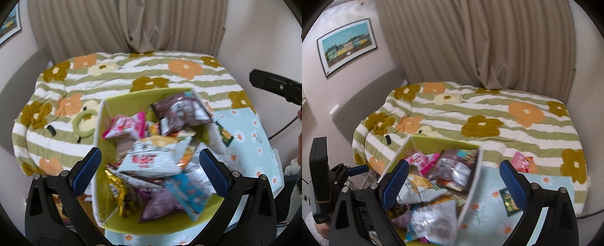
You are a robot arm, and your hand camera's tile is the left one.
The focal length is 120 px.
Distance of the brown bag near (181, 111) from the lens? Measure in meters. 0.235 meters
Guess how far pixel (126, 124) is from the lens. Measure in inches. 10.9 inches
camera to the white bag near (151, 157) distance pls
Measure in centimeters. 17.9 centimeters
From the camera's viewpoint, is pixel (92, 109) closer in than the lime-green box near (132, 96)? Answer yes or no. No
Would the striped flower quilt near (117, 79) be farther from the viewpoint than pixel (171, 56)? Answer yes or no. No
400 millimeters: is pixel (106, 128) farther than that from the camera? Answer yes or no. No
